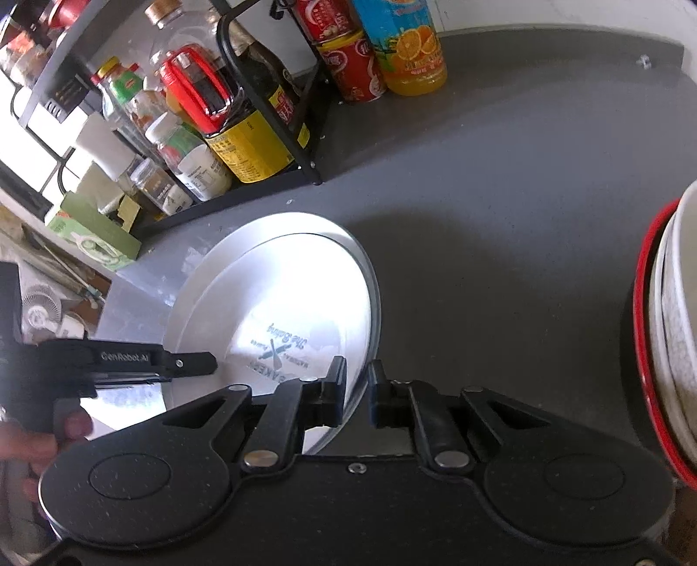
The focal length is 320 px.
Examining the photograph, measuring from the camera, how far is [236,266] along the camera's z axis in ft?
0.79

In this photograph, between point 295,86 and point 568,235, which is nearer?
point 568,235

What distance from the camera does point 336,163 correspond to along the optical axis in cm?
33.4

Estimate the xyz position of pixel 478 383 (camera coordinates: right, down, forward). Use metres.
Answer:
(0.078, 0.063, 0.194)

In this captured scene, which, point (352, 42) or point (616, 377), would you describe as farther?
point (352, 42)

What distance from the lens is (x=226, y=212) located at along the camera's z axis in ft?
1.23

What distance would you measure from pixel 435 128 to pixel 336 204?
0.445 ft

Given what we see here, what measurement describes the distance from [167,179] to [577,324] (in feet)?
1.57

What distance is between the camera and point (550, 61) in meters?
0.30

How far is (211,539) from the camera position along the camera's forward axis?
0.03m

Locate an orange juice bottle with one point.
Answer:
(407, 47)

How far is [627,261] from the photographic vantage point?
0.18 metres

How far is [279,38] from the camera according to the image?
338mm

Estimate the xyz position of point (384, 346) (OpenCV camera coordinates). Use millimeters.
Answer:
(19, 43, 228)

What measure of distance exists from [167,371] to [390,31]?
37.2cm

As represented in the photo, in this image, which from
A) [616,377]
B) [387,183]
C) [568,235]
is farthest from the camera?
[387,183]

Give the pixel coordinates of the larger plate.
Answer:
(304, 220)

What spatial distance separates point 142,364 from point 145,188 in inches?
11.86

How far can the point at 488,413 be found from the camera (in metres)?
0.07
